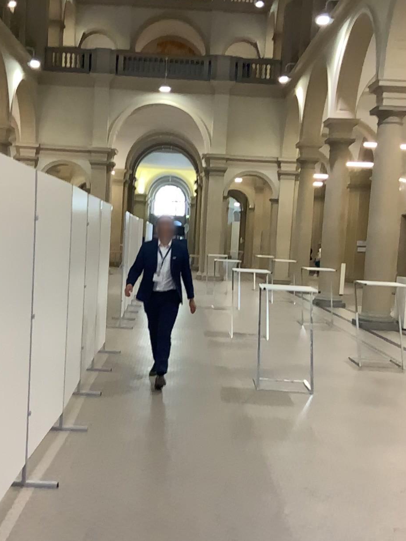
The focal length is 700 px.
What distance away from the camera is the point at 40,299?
14.8 ft

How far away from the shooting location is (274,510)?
13.5 feet

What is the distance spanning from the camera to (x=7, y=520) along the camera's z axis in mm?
3736

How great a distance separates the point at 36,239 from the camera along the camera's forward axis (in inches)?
171

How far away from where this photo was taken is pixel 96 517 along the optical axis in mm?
3873

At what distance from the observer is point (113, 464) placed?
475cm

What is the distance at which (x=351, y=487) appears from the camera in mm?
4537

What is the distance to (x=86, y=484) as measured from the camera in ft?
14.3

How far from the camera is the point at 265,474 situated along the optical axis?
469 centimetres
